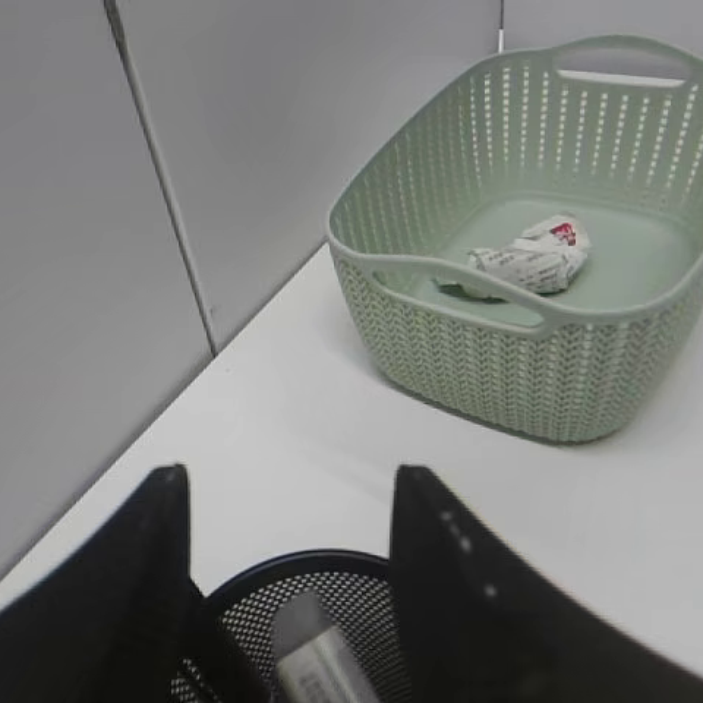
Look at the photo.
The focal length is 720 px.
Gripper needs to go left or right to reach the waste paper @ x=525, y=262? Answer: Right.
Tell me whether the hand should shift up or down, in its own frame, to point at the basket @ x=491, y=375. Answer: Down.
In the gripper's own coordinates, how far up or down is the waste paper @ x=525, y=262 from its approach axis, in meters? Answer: Down 0.034 meters.
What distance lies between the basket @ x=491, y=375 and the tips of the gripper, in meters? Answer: 0.206 meters.
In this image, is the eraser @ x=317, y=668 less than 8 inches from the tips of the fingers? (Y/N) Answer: Y.
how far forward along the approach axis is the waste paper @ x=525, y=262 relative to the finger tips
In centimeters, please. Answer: 28.2 centimeters.
